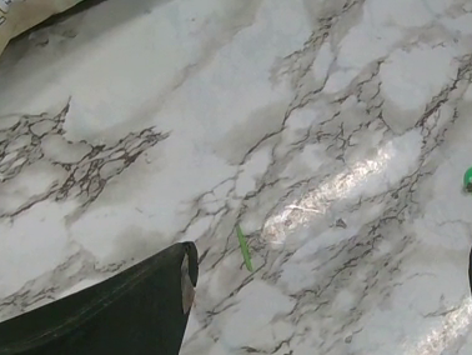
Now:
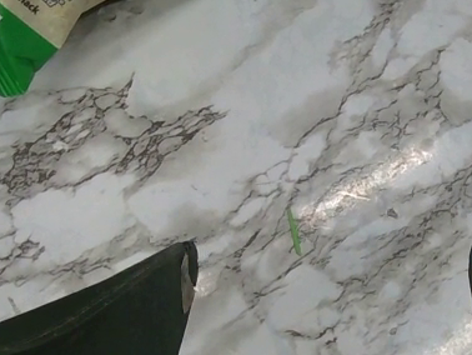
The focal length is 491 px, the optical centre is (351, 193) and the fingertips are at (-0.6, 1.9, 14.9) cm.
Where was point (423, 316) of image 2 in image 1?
[377, 323]
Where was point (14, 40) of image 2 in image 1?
out of view
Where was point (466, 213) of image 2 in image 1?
[413, 218]
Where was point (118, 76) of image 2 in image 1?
[53, 102]
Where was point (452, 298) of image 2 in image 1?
[404, 302]
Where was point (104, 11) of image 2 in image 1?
[35, 36]
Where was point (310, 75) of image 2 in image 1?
[252, 92]
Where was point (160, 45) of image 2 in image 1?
[96, 68]
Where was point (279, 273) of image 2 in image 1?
[230, 290]
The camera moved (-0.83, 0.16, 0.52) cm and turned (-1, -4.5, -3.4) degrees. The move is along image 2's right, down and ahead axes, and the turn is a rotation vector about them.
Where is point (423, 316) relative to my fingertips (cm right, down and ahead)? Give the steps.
Match in image 1: (377, 323)
Lens distortion: small
Corrected for the turn = (377, 323) rotated by (1, 4.5, 3.4) degrees = (408, 317)
Shift in x = 408 − 423 = -15 px
Pixels from centre = 408 − 351 = 57 px
Depth = (focal length × move right − pixels from centre × move ahead) ÷ shift = (491 × (-0.83) − 57 × 0.52) ÷ (-15) = (-407.53 − 29.64) ÷ (-15) = -437.17 ÷ (-15) = 29.1 cm
Right of the camera = (x − centre x) × depth ÷ focal length = (423 − 351) × 29.1 ÷ 491 = 4.3 cm
Down from the camera = (y − centre y) × depth ÷ focal length = (316 − 193) × 29.1 ÷ 491 = 7.3 cm
Offset = (right, down, depth) − fingertips = (4.3, 7.3, 29.1) − (-0.6, 1.9, 14.9) = (4.9, 5.4, 14.2) cm
Between the fingers? no
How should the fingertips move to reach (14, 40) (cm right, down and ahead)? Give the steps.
Match in image 1: out of view, so can't triangulate
Estimated depth ≈ 22.6 cm
Right of the camera ≈ -15.8 cm
Down from the camera ≈ -7.1 cm
Offset = (right, down, depth) − fingertips = (-15.8, -7.1, 22.6) − (-0.6, 1.9, 14.9) = (-15.2, -9.0, 7.7) cm
Between the fingers? no
